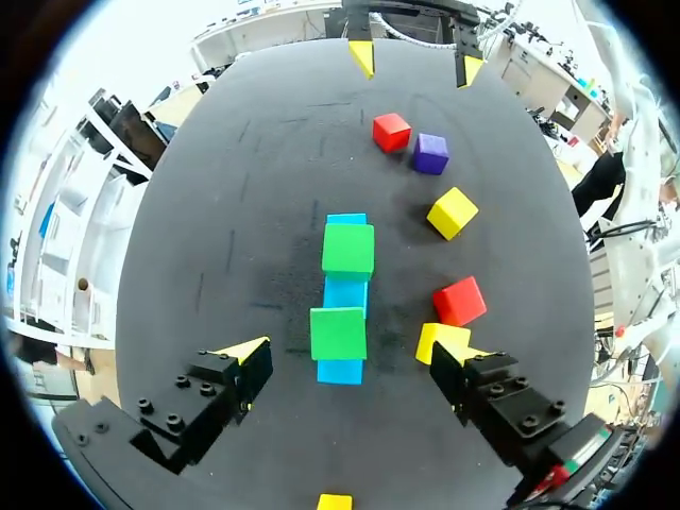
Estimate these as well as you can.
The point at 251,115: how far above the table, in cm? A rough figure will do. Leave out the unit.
0
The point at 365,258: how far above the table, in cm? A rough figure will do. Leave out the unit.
6
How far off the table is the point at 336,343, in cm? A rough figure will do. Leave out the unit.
6
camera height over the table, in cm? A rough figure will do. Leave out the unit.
18
